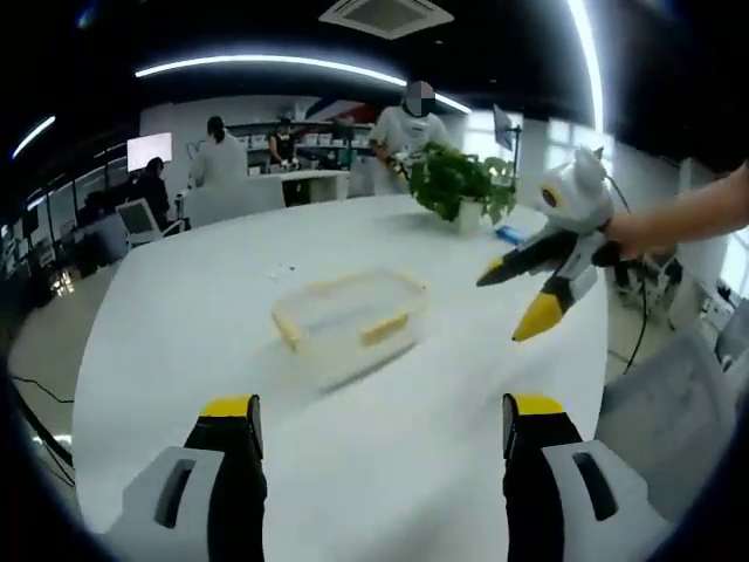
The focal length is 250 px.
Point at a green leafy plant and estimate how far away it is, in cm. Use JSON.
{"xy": [448, 176], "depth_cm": 67.9}
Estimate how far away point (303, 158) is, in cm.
427.2
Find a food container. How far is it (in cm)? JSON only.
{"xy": [349, 342], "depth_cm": 23.8}
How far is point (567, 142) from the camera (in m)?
3.397
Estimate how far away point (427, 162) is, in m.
0.707
